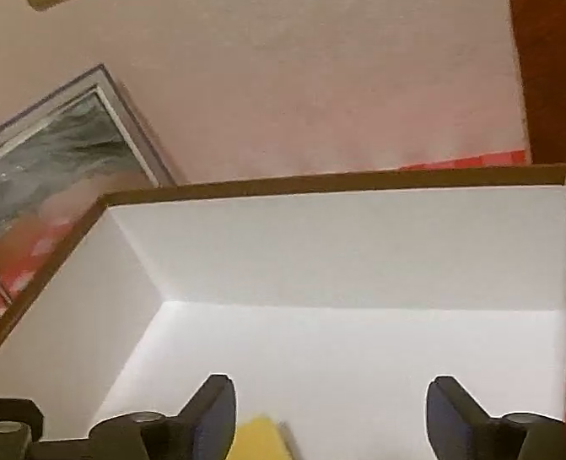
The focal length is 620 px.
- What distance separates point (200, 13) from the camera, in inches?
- 22 in
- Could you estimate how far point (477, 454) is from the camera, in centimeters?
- 9 cm
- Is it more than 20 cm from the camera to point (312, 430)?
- yes
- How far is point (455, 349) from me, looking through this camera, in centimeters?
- 39 cm
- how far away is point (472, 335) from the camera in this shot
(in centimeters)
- 40 cm
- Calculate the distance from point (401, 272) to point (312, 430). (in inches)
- 5 in
